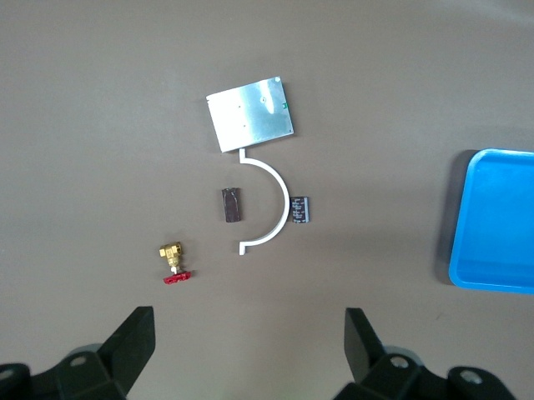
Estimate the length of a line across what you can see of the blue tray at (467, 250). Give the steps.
Physical size ≈ 26.1 cm
Edge pixels: (490, 290), (502, 150)
Apparent size = √((502 − 490)² + (290 − 150)²) = 141 px
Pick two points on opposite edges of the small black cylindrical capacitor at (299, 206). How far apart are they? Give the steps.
Physical size ≈ 4.9 cm
Edge pixels: (299, 197), (299, 222)
Apparent size = 222 − 197 = 25 px
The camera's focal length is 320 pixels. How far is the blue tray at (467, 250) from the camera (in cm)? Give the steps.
Distance = focal length × physical size ÷ apparent size = 320 × 26.1 ÷ 141 = 59.2 cm
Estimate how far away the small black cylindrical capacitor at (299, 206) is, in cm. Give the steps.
Distance = focal length × physical size ÷ apparent size = 320 × 4.9 ÷ 25 = 62.7 cm
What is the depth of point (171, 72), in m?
0.580
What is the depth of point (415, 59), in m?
0.571
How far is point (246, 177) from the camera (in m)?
0.610
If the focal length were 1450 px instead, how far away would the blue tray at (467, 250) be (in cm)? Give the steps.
Distance = focal length × physical size ÷ apparent size = 1450 × 26.1 ÷ 141 = 268.4 cm
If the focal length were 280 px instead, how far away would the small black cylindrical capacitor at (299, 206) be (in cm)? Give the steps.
Distance = focal length × physical size ÷ apparent size = 280 × 4.9 ÷ 25 = 54.9 cm
